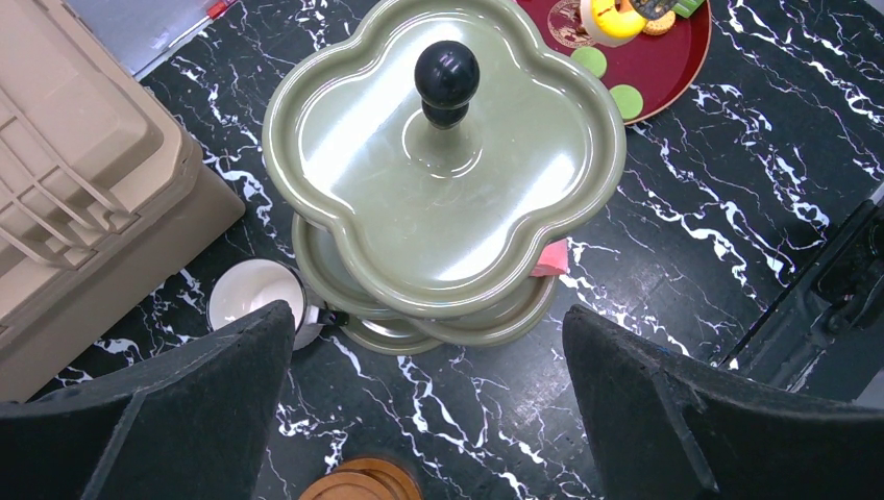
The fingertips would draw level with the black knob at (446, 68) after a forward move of 101 mm.
